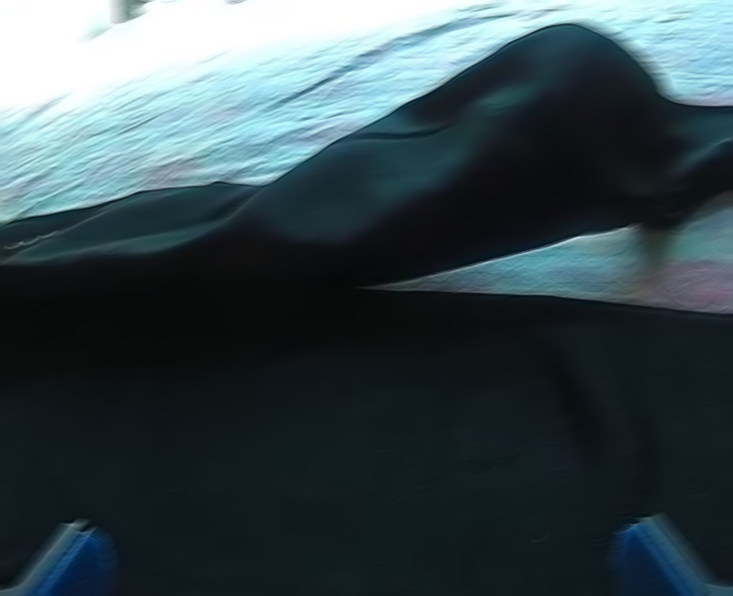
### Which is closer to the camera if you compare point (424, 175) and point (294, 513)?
Point (294, 513).

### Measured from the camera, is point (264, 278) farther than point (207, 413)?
Yes.

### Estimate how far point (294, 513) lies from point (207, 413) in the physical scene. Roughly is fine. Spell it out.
Eight centimetres.

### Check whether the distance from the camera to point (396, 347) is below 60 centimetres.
Yes.

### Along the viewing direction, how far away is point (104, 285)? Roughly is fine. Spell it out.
Thirty-five centimetres.

